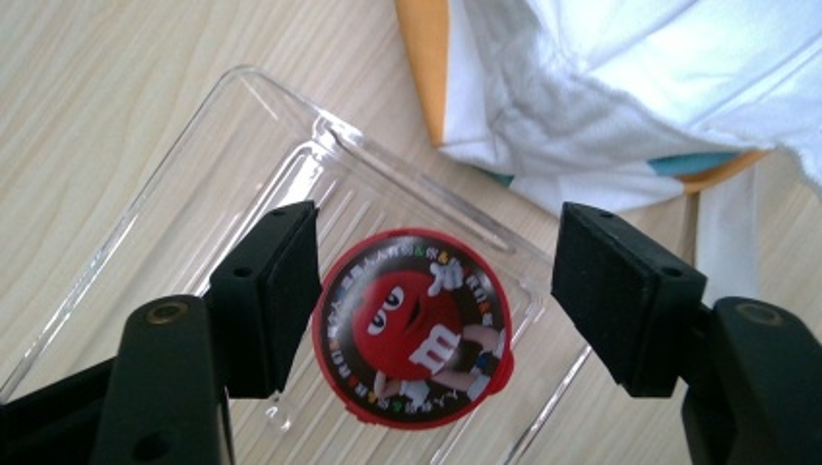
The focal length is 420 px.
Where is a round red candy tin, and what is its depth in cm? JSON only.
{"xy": [411, 324], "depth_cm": 13.3}
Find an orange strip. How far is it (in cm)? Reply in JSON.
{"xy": [417, 33], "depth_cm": 18.0}
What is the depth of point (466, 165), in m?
0.22
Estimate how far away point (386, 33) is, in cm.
23.0
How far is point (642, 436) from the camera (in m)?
0.20
